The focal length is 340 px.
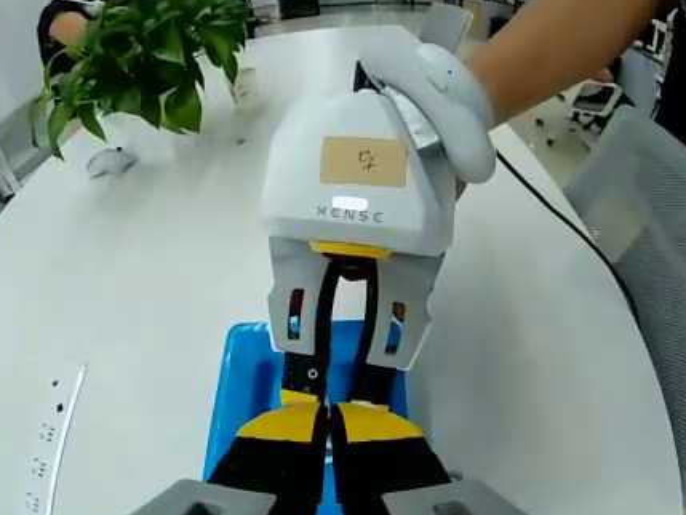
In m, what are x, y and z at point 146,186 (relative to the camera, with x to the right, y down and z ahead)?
(-0.321, -0.116, 0.477)

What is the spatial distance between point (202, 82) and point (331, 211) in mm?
477

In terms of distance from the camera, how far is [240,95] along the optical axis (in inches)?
24.27

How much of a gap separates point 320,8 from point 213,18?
6.418m

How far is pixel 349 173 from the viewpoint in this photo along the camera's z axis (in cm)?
9.7

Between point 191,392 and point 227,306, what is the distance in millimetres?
93

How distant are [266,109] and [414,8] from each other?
634.2 centimetres

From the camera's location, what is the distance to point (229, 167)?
0.486 m

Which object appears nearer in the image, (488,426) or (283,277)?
(283,277)

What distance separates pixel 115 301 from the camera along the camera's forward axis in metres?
0.319

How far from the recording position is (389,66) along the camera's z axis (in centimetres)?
9.6

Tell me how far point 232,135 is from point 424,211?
561mm

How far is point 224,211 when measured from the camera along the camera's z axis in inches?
16.14

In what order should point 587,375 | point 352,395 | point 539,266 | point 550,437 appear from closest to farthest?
1. point 352,395
2. point 550,437
3. point 587,375
4. point 539,266

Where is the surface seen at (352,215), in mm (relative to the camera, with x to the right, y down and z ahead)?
(3, -12, 97)

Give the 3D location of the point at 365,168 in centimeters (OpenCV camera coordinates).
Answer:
(0.7, -2.6, 9.7)

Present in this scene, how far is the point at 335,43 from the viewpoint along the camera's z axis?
3.474 feet

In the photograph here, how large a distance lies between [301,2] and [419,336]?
6873 mm

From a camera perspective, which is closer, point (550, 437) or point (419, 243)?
point (419, 243)

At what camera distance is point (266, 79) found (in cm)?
80.5

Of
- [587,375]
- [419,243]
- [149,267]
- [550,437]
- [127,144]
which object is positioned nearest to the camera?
[419,243]

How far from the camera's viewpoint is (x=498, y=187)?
0.407m
